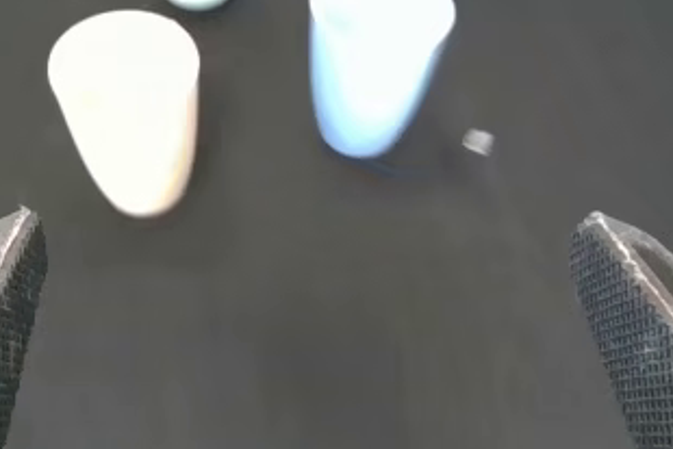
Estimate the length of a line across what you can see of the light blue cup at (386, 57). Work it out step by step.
Real span ≈ 7.1 cm
Edge pixels: (310, 59), (436, 56)
Span in pixels = √((436 - 310)² + (59 - 56)²) = 126 px
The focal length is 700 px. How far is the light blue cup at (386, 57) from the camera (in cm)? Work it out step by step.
Distance = focal length × real span / span in pixels = 700 × 7.1 / 126 = 39.4 cm
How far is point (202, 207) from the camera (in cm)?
44.3
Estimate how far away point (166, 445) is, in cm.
36.2
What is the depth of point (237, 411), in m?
0.371
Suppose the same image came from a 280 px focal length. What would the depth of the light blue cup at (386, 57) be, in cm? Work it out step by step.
Distance = focal length × real span / span in pixels = 280 × 7.1 / 126 = 15.8 cm
